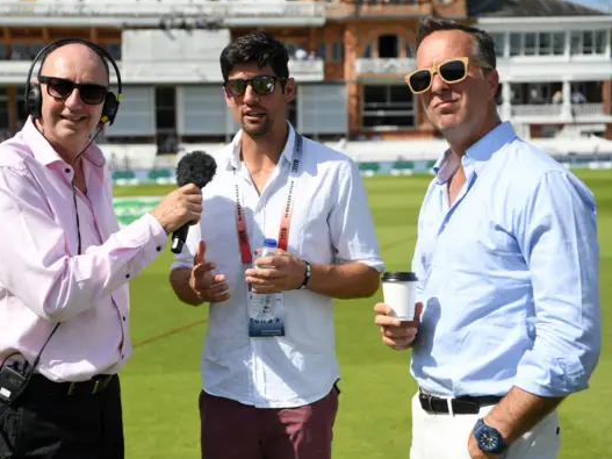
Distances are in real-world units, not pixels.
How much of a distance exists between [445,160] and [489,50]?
0.48m

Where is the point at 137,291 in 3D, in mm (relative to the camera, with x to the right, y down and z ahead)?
(-2513, 919, 12699)

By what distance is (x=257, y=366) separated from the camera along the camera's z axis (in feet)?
12.8

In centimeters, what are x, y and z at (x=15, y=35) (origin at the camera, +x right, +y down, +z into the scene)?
(-1965, -1313, 5739)

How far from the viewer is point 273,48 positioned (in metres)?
4.02

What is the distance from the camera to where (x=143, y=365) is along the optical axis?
28.0ft

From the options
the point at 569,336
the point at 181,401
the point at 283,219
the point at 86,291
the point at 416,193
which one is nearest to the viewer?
the point at 569,336

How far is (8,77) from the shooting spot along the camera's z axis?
179 feet

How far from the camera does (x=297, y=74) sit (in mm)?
56529

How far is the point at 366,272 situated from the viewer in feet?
13.4

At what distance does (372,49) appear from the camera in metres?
58.8

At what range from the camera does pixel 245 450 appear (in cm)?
388

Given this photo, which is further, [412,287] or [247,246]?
[247,246]

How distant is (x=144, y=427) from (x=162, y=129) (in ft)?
174

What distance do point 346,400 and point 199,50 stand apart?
5058 cm

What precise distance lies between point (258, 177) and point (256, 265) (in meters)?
0.53

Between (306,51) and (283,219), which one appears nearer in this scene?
(283,219)

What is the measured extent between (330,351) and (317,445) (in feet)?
1.46

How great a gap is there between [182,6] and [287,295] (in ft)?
183

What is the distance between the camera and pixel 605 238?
17108 millimetres

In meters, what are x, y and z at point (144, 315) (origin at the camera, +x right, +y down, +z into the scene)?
(-2.07, 1.10, 10.91)

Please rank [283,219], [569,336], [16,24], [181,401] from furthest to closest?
1. [16,24]
2. [181,401]
3. [283,219]
4. [569,336]

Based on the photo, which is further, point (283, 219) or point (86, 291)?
point (283, 219)
